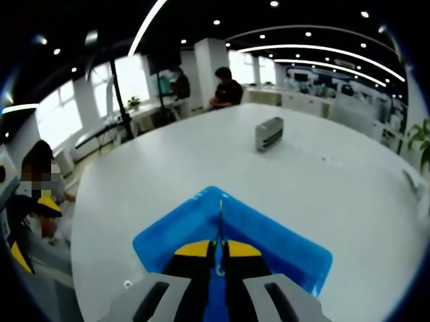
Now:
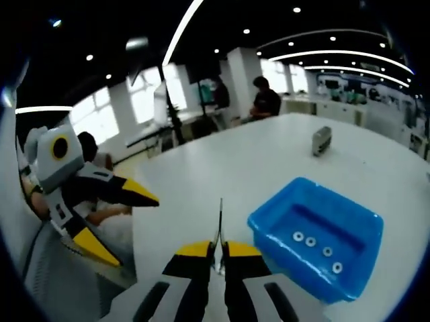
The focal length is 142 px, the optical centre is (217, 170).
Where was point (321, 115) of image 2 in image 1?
[285, 106]
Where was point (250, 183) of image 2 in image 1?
[173, 186]
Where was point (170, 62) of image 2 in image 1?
[135, 53]
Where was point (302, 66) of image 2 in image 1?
[272, 59]
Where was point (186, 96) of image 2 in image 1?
[148, 87]
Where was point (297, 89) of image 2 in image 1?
[264, 80]
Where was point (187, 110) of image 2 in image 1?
[148, 101]
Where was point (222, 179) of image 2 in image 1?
[148, 181]
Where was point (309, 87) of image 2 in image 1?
[277, 79]
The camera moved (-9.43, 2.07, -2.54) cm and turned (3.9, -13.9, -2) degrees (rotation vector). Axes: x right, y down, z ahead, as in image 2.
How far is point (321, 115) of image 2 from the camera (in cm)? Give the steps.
Same point in image 1: (285, 106)
Lens distortion: too large to triangulate
Estimated depth ≈ 187.5 cm
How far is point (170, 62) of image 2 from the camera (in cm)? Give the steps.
Same point in image 1: (135, 53)
Lens distortion: too large to triangulate
Estimated depth ≈ 311.4 cm
